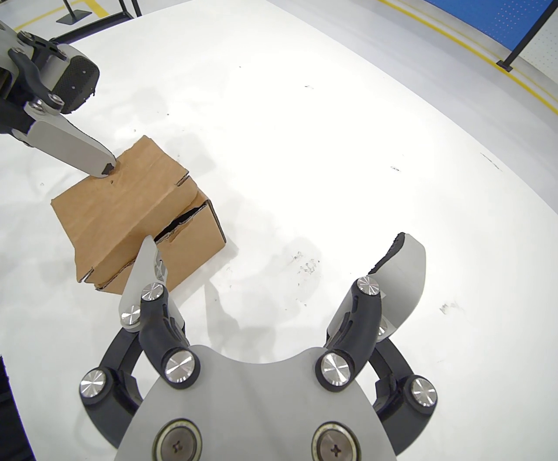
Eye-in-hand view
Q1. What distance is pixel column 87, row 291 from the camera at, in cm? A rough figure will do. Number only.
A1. 19

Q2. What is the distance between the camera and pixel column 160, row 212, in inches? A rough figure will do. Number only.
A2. 5

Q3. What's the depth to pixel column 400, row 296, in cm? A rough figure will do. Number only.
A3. 8

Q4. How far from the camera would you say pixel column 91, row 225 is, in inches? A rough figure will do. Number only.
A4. 5

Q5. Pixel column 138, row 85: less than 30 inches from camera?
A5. Yep.

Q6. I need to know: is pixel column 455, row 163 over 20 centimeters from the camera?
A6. Yep.

